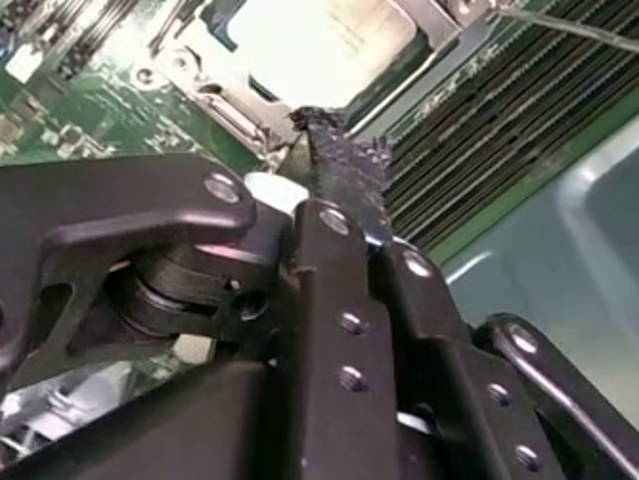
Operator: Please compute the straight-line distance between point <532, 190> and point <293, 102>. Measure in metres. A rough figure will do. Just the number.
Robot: 0.09
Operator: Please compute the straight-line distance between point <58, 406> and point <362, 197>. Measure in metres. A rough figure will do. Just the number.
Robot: 0.23
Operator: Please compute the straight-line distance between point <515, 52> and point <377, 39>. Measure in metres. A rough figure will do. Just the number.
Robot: 0.04
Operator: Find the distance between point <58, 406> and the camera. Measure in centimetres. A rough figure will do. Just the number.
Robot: 32
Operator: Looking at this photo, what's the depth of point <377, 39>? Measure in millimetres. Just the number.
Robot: 217
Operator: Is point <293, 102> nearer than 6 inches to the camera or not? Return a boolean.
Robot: False
